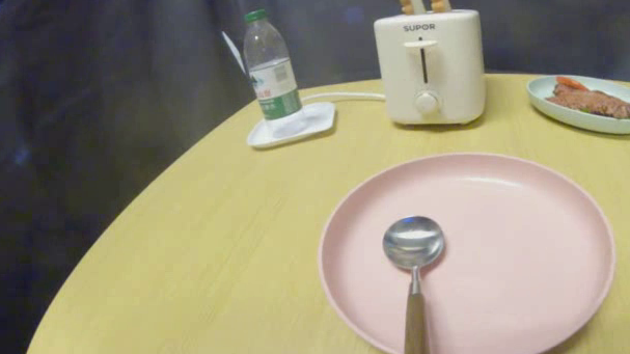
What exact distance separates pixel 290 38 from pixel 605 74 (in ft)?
2.64

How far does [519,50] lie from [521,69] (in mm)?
55

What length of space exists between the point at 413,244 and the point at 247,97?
0.89 meters

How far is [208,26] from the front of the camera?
849mm

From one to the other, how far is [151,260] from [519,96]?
0.60 metres

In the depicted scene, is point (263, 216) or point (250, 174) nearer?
point (263, 216)

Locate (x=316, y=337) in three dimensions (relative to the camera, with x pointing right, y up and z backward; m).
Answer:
(-0.005, -0.116, -0.197)

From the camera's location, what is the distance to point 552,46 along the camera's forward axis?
59.6 centimetres

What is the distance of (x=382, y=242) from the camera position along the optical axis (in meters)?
0.25

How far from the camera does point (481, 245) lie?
22.0 cm

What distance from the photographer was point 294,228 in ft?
1.03

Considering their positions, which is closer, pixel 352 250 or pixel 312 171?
pixel 352 250

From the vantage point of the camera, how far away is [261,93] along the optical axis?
508mm

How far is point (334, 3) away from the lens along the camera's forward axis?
2.536ft

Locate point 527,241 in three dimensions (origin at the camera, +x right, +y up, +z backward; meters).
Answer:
(0.152, -0.050, -0.207)

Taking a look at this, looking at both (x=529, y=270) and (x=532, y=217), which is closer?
(x=529, y=270)

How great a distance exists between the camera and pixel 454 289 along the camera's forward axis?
0.19m

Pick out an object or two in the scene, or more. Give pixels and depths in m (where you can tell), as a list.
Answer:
- cream toaster (430, 66): 0.373 m
- spoon (414, 264): 0.212 m
- round yellow wooden table (196, 305): 0.257 m
- water bottle (271, 72)
- pink plate (518, 264): 0.192 m
